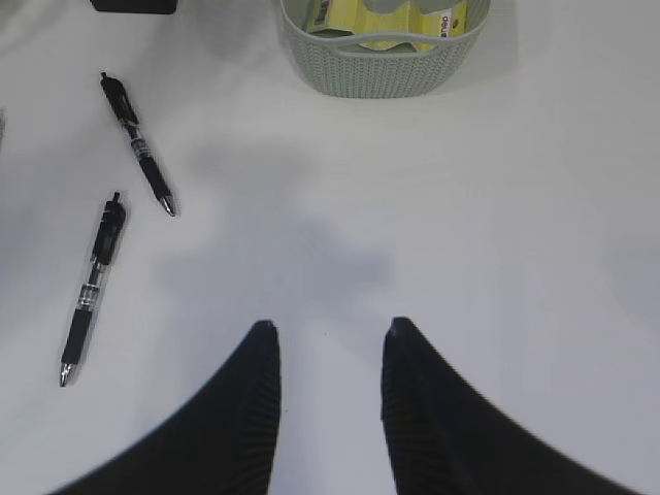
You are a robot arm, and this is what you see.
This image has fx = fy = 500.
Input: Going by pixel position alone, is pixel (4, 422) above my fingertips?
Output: No.
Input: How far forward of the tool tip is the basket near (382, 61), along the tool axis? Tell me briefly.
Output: Looks like 27.8 cm.
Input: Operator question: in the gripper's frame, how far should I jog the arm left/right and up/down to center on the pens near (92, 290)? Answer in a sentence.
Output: You'd move 17.0 cm to the left and 12.5 cm down.
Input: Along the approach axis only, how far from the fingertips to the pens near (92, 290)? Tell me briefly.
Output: About 22.8 cm.
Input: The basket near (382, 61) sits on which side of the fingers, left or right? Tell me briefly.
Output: Right, judging by the image.
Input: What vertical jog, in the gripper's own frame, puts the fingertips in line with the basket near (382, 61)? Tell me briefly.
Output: Should be 3.1 cm up.
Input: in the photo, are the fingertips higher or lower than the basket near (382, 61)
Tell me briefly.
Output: The fingertips are lower in the photo.
